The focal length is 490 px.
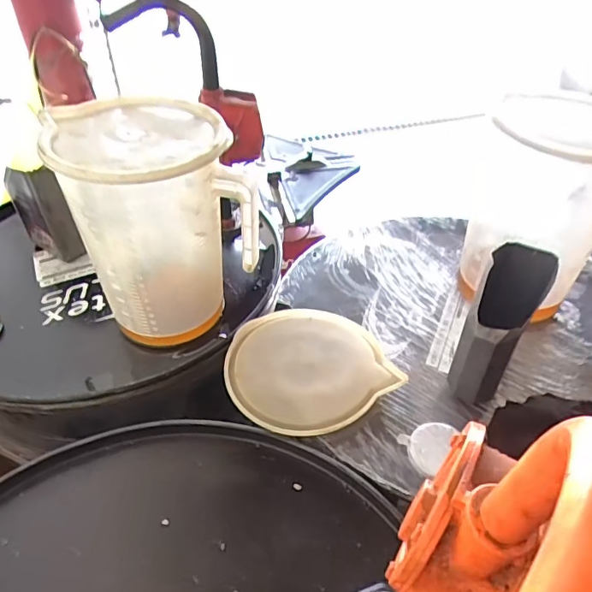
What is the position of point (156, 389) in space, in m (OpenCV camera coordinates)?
(-0.184, 0.124, 0.652)

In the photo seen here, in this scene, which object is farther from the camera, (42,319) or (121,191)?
(42,319)

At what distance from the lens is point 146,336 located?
67.3 cm

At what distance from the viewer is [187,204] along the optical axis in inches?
21.29

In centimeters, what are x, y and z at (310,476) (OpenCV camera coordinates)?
(1.7, 20.1, 54.6)

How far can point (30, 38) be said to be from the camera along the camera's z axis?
57.02 inches

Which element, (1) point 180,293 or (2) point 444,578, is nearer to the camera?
(2) point 444,578

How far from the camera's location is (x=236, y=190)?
1.878ft

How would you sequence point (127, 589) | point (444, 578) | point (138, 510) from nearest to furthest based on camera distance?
point (444, 578) → point (127, 589) → point (138, 510)

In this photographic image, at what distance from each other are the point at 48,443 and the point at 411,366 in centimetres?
51.6

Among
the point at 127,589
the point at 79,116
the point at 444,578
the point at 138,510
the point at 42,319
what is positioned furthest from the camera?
the point at 42,319

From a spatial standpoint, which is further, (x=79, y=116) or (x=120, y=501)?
(x=79, y=116)

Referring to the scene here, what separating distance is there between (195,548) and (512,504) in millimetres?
361

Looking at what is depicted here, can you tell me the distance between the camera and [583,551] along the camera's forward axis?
0.13m

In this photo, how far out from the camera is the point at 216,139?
0.55 meters

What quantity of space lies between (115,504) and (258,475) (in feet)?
0.51

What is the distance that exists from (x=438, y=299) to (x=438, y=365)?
14.2cm

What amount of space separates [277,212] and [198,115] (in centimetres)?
109.1

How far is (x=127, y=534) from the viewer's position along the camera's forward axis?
499 mm

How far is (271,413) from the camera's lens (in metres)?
0.59

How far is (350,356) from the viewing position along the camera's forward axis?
2.141 ft

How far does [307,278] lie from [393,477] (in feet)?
1.17

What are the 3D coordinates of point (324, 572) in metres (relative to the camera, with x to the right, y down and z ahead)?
(0.028, 0.266, 0.473)
